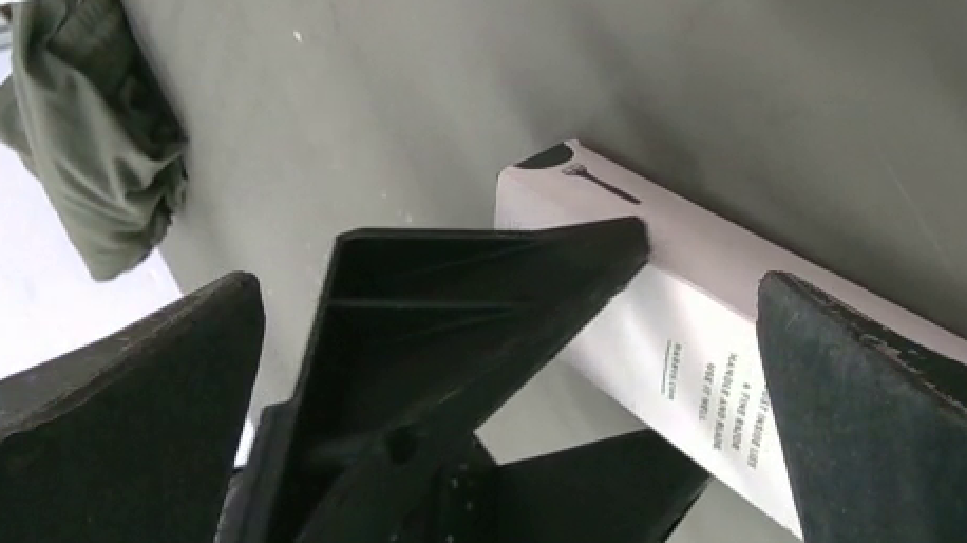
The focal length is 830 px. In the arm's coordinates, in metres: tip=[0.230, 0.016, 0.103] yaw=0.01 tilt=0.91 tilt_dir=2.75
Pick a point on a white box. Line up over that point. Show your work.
White box: pixel (672, 349)
Spot straight below the gripper: (807, 129)
Gap right in the image ≈ -0.005 m
Gap up in the image ≈ -0.054 m
Image right, in the arm's axes = (cos(yaw), sin(yaw)) = (cos(0.01), sin(0.01)) = (1.000, 0.010)
Image up, in the arm's axes = (-sin(yaw), cos(yaw)) = (-0.010, 1.000)
Move = gap right × image right + gap up × image up = -0.005 × (1.000, 0.010) + (-0.054) × (-0.010, 1.000) = (-0.004, -0.054) m
New position = tip + move = (0.230, 0.016) + (-0.004, -0.054) = (0.226, -0.038) m
Length of the move = √((-0.004)² + (-0.054)²) = 0.054 m
Lined up before moving (within 0.02 m)? 0.054 ≥ 0.02, so no
